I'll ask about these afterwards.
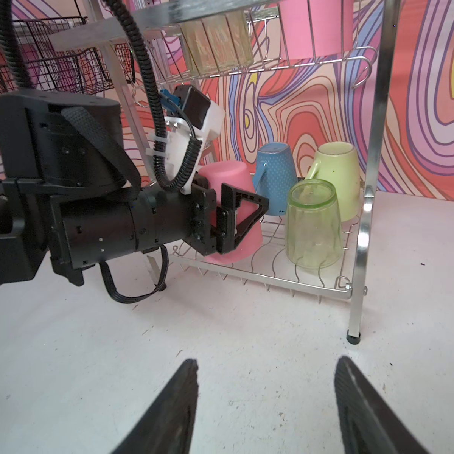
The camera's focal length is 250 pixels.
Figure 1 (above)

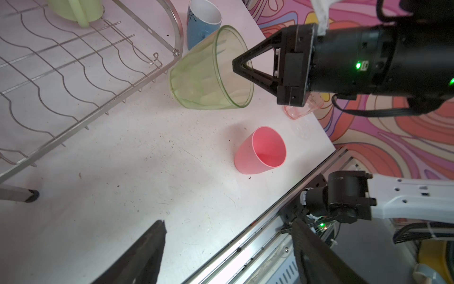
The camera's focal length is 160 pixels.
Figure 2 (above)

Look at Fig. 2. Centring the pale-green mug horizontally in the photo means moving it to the right.
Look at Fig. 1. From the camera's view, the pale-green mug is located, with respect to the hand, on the right.
